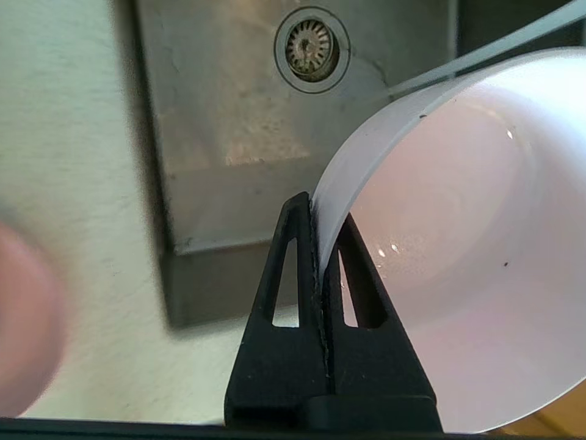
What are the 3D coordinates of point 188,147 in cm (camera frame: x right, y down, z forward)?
(-14.6, -10.1, 55.0)

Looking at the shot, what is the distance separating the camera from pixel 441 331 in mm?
179

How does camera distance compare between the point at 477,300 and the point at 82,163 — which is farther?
the point at 82,163

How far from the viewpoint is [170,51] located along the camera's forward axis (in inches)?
20.42

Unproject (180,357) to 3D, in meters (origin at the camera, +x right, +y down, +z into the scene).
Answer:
(-0.105, 0.128, 0.363)

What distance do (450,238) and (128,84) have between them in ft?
0.86

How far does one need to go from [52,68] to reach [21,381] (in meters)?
0.25

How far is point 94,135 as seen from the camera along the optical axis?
11.90 inches

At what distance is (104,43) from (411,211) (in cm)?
26.4

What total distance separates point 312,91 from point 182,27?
0.21m

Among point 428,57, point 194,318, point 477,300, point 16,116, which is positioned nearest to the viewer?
point 477,300

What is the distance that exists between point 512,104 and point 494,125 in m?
0.01

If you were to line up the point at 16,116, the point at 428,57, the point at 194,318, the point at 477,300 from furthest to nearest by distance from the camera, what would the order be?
the point at 428,57
the point at 194,318
the point at 16,116
the point at 477,300

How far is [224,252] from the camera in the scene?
23.40 inches

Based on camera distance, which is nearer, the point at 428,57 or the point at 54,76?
the point at 54,76

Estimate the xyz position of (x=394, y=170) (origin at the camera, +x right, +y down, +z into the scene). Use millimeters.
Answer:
(39, -19, 159)

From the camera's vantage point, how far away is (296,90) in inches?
23.55

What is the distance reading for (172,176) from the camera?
547 millimetres

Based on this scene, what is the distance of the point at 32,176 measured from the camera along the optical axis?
0.29 metres

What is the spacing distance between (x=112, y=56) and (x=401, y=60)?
1.595ft

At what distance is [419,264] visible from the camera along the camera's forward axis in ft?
0.60

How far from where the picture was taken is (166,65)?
51.9 cm

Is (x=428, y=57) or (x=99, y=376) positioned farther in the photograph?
(x=428, y=57)
